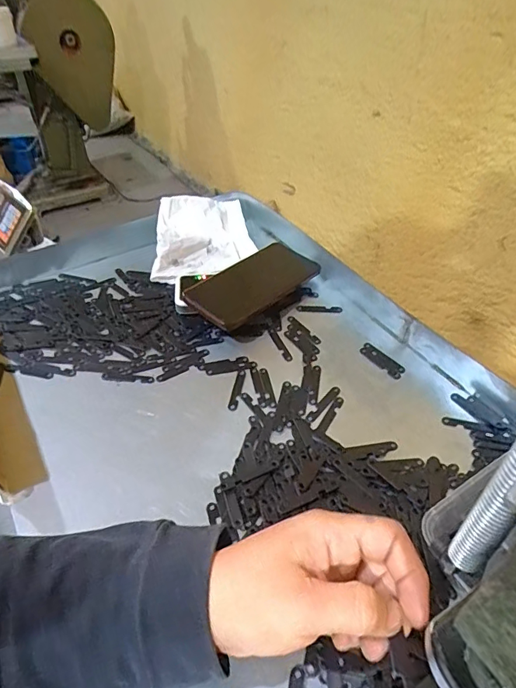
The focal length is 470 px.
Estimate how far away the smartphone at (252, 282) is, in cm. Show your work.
Opposite edges: (201, 315), (302, 255)
True span across the line of sight ≈ 13.6 cm
Apparent span = √((302 - 201)² + (315 - 255)²) = 117 px
Depth = focal length · true span / apparent span = 470 · 13.6 / 117 = 54.6 cm
